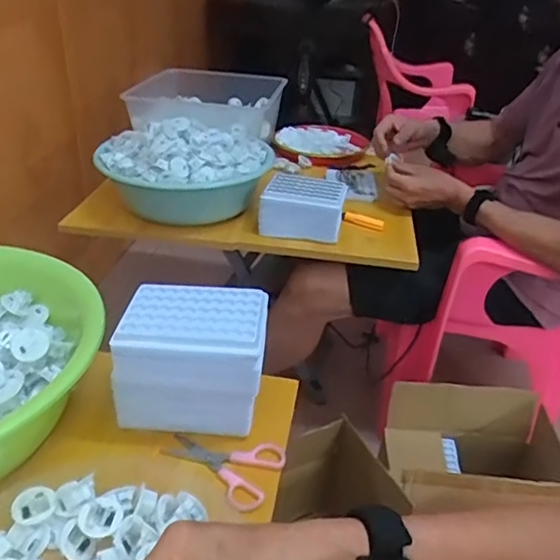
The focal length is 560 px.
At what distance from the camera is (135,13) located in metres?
1.388

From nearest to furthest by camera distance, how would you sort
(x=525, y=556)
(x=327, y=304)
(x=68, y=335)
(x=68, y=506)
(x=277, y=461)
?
(x=525, y=556) < (x=68, y=506) < (x=277, y=461) < (x=68, y=335) < (x=327, y=304)

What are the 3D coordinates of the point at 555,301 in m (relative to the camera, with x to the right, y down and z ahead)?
(0.487, 0.038, 0.983)

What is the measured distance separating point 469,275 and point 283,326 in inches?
13.42

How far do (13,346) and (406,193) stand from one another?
26.68 inches

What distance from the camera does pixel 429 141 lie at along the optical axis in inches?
41.30

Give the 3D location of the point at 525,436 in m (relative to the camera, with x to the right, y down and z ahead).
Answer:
(0.445, 0.285, 1.009)

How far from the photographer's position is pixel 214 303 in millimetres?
517

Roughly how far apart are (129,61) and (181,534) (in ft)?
4.589

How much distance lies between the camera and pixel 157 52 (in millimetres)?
1571

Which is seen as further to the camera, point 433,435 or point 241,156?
point 433,435

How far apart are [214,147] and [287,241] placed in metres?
0.182

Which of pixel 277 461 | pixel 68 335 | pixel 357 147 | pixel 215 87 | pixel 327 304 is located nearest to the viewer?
pixel 277 461

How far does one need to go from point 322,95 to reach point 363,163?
1.100m

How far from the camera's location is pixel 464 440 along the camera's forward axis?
1028mm

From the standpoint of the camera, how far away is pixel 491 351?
55.43 inches

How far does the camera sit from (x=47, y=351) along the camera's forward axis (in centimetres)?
52.3

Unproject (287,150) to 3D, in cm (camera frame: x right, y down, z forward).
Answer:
(1.6, -26.3, 112.4)

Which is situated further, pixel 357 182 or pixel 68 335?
pixel 357 182

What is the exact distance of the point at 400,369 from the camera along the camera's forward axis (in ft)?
3.728

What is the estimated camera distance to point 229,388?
492 millimetres

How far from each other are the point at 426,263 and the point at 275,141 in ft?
1.384

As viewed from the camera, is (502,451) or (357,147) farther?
(357,147)
